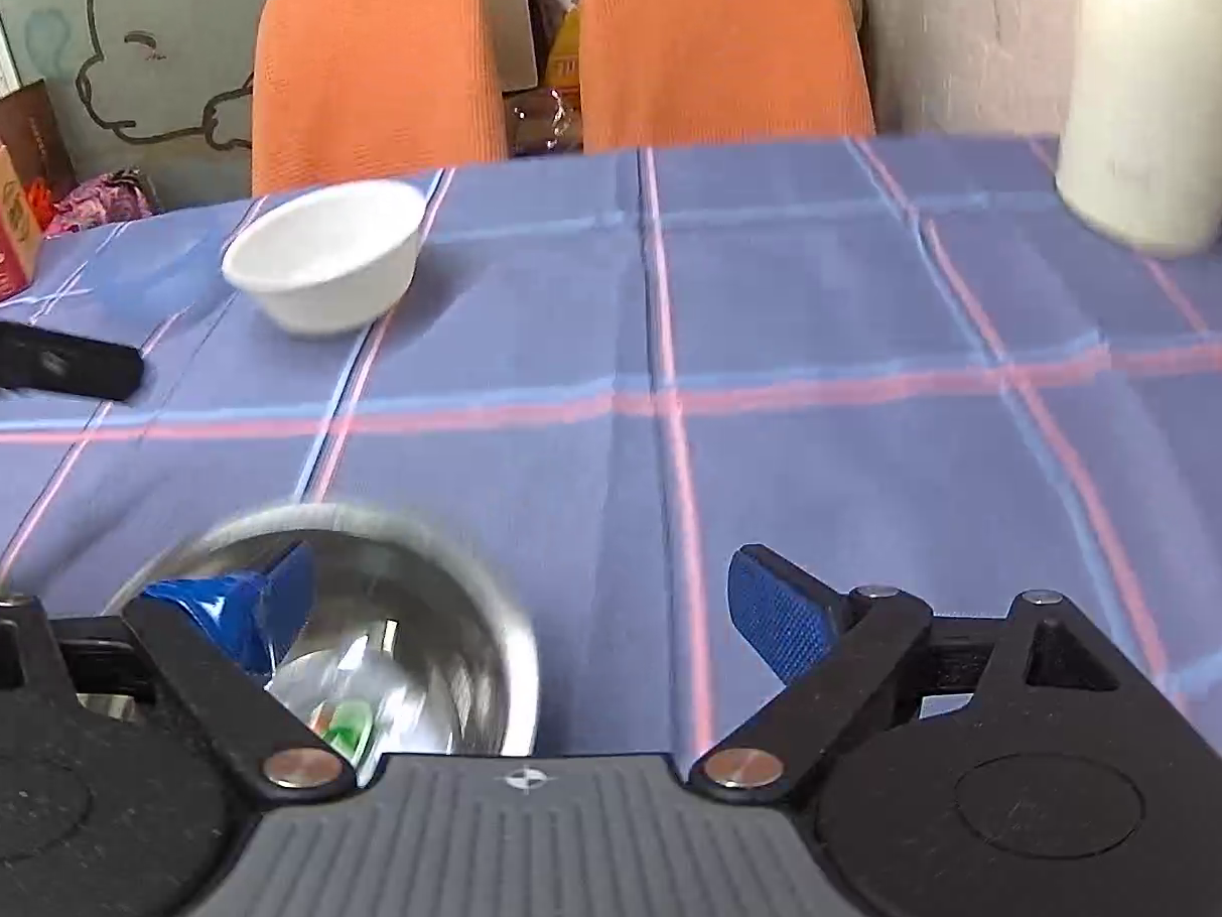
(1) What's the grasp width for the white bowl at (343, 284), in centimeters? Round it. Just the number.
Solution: 10
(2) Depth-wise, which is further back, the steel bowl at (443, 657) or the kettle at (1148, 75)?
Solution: kettle
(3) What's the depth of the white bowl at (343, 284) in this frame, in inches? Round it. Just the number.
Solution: 14
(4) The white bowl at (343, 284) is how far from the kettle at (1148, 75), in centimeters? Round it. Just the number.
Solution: 48
